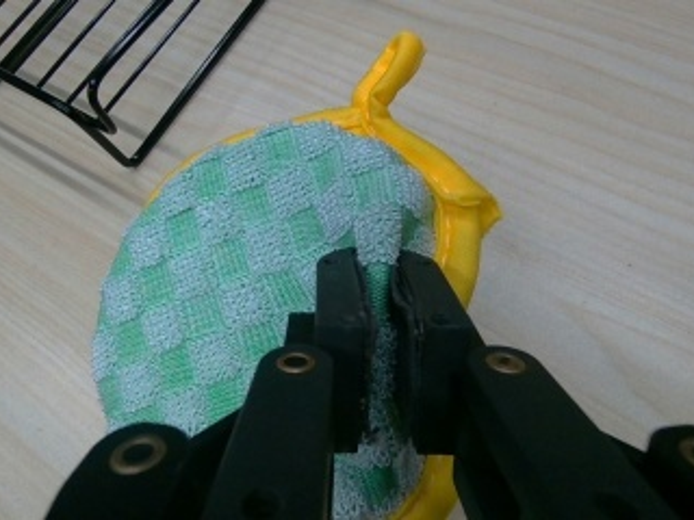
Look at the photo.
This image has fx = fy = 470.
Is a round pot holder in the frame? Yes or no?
yes

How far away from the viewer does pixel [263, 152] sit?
138 millimetres

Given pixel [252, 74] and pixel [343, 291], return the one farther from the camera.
pixel [252, 74]

